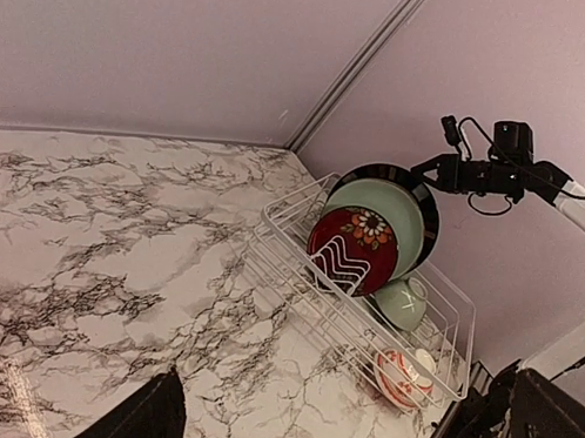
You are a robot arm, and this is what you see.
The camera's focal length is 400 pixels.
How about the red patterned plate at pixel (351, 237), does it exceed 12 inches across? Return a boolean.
false
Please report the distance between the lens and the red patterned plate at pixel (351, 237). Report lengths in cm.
68.7 centimeters
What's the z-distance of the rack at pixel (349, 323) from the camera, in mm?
659 millimeters
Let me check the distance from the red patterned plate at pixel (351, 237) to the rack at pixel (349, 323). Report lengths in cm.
15.0 centimeters
